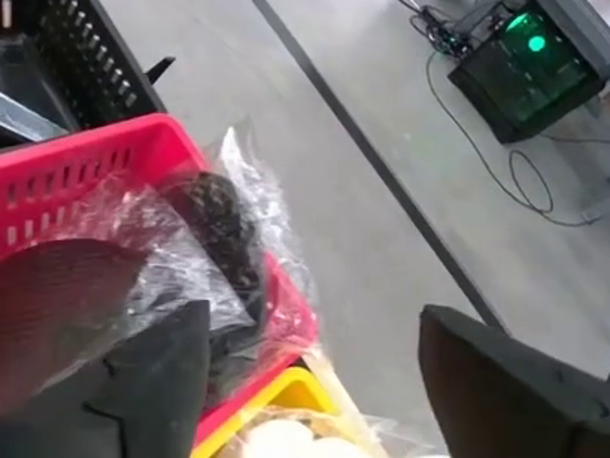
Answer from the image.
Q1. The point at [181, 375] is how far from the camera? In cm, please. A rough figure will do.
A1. 8 cm

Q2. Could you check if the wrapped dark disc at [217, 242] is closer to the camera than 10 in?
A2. Yes

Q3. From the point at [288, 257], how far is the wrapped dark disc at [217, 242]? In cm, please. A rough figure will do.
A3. 3 cm

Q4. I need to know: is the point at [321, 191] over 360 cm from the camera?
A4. No

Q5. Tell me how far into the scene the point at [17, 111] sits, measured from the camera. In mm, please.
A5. 207 mm

